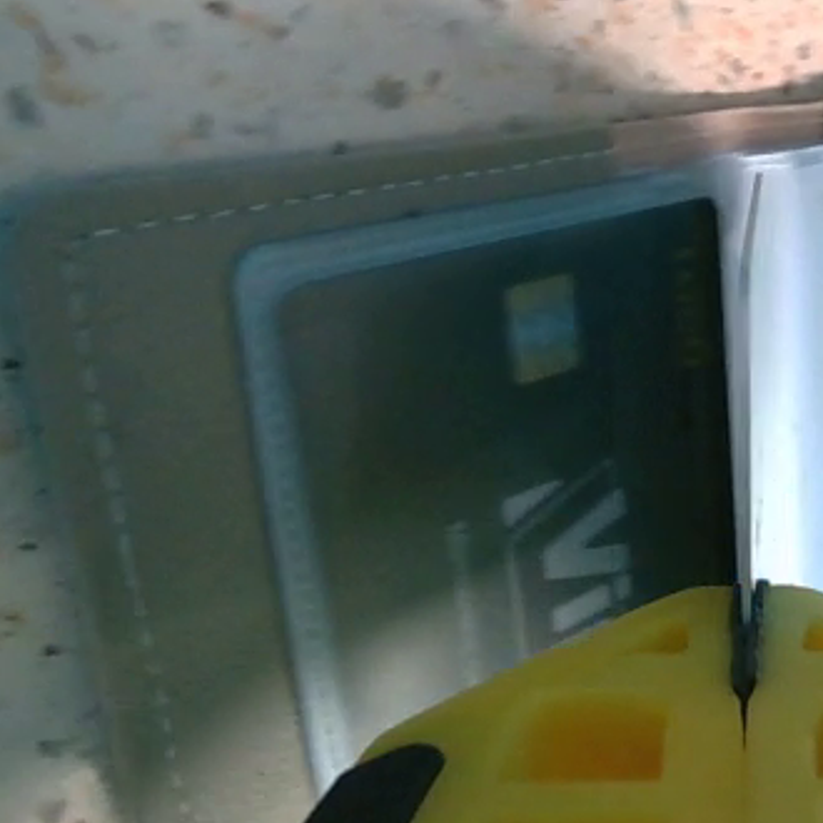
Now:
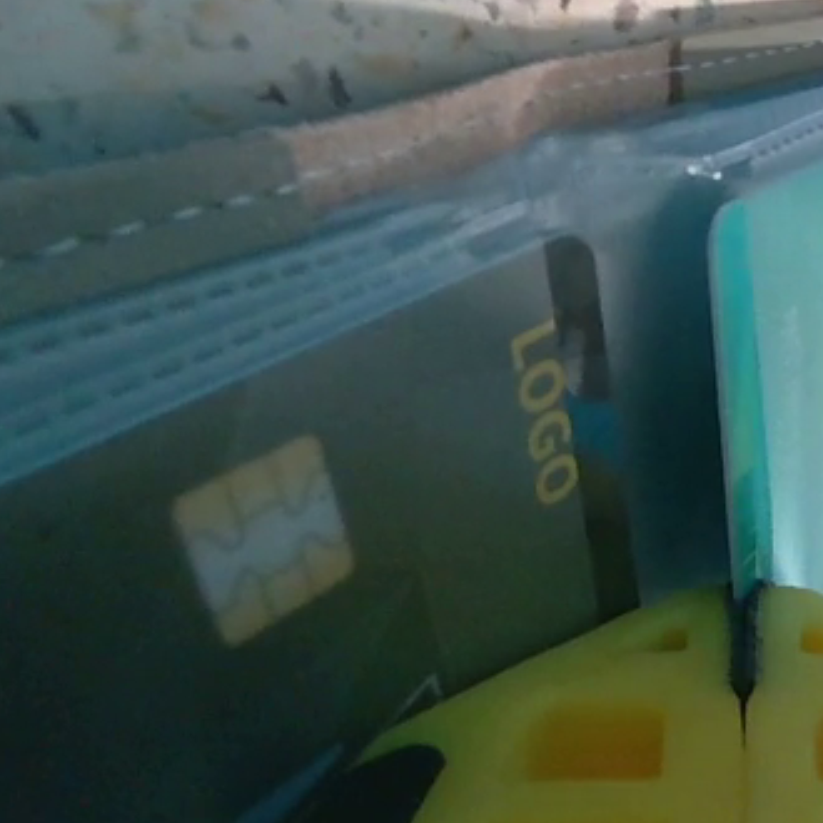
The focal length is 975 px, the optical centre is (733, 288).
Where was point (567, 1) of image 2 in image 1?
[758, 75]
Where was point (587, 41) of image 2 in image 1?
[767, 99]
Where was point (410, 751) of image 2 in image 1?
on the gripper
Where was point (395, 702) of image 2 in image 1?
moved
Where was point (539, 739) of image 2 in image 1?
on the gripper
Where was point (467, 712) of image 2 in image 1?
on the gripper
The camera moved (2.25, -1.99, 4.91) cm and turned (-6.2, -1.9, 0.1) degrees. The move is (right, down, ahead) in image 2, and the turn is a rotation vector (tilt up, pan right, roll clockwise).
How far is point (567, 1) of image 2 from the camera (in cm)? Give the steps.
Same point in image 1: (758, 75)
Lens distortion: small
Corrected for the turn = (758, 75) rotated by (6.2, 1.9, -0.1) degrees = (791, -39)
Disparity in x = 791 - 567 = 224 px
Pixels from centre = 791 - 733 = 58 px
Depth = (focal length · move right - pixels from centre · move ahead) / disparity = (975 · 2.25 - 58 · 4.91) / 224 = (2193.75 - 284.78) / 224 = 1908.97 / 224 = 8.5 cm
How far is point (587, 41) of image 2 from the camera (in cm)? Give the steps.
Same point in image 1: (767, 99)
Lens distortion: small
Corrected for the turn = (767, 99) rotated by (6.2, 1.9, -0.1) degrees = (800, -14)
Disparity in x = 800 - 587 = 213 px
Pixels from centre = 800 - 733 = 67 px
Depth = (focal length · move right - pixels from centre · move ahead) / disparity = (975 · 2.25 - 67 · 4.91) / 213 = (2193.75 - 328.97) / 213 = 1864.78 / 213 = 8.8 cm
